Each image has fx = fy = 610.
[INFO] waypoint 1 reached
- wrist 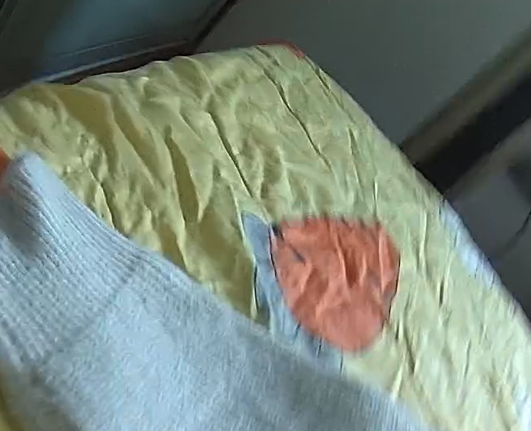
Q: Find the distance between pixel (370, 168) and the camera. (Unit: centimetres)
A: Roughly 53.8 centimeters
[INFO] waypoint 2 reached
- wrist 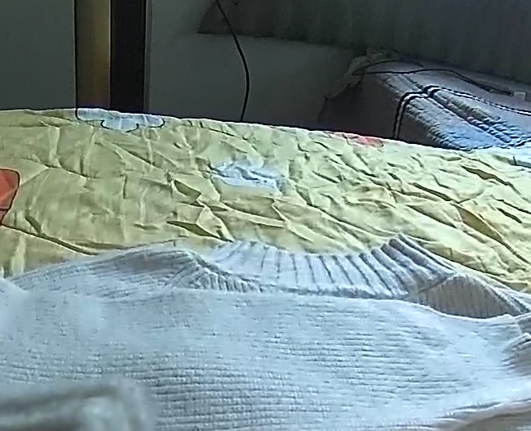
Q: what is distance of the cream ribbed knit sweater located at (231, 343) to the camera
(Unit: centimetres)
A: Roughly 31.6 centimeters
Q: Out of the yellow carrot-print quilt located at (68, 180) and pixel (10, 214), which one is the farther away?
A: The yellow carrot-print quilt located at (68, 180)
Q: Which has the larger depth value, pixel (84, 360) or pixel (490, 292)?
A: Pixel (490, 292)
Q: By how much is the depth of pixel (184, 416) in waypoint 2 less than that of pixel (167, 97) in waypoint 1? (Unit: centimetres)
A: 7.9 centimeters
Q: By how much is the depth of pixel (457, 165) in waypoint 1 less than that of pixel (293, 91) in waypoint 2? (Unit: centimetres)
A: 57.7 centimeters
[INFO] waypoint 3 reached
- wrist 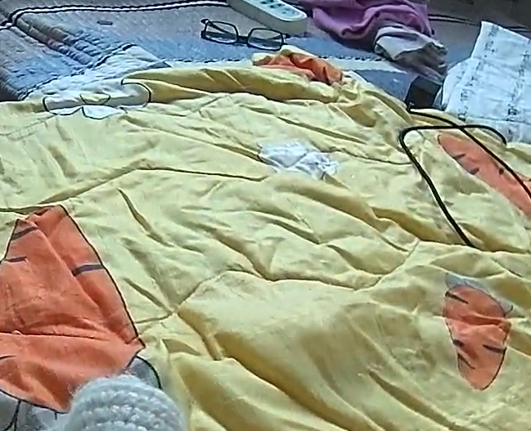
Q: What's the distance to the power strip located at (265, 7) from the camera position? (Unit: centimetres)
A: Roughly 103.1 centimeters
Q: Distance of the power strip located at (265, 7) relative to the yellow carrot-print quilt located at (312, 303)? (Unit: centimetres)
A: Roughly 80.1 centimeters
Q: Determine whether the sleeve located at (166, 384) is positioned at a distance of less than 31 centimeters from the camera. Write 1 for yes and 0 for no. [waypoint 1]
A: 1
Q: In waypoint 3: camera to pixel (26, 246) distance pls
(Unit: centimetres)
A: Roughly 37.4 centimeters
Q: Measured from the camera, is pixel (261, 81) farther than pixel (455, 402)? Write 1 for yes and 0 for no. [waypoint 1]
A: 1
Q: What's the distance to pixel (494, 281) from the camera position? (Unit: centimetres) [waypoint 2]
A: Roughly 48.7 centimeters
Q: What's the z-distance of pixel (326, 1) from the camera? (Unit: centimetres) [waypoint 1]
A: Roughly 137.6 centimeters
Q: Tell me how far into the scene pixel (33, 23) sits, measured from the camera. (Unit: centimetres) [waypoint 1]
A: Roughly 79.7 centimeters
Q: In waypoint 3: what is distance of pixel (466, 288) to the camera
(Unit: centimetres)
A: Roughly 39.9 centimeters
